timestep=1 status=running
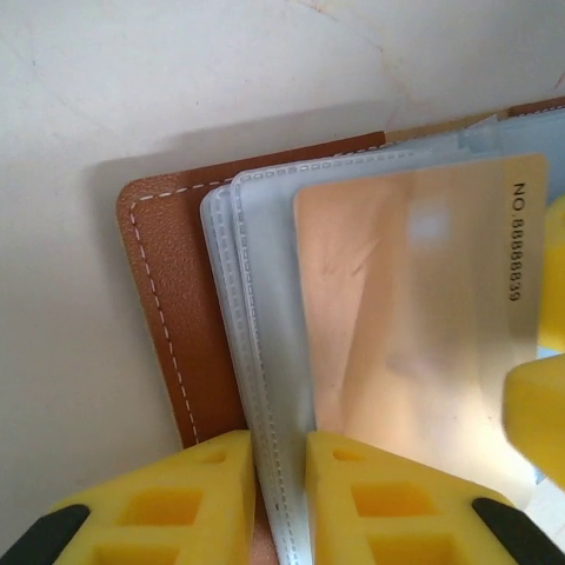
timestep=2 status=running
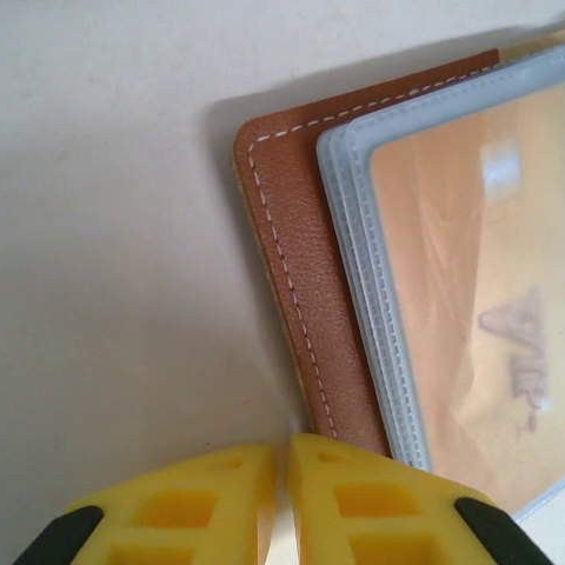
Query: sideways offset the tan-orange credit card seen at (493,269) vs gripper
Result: Right 0.043 metres
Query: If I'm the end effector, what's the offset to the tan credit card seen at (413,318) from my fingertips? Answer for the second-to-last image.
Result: Right 0.027 metres, up 0.024 metres and forward 0.013 metres
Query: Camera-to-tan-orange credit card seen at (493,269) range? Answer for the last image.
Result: 0.092 metres
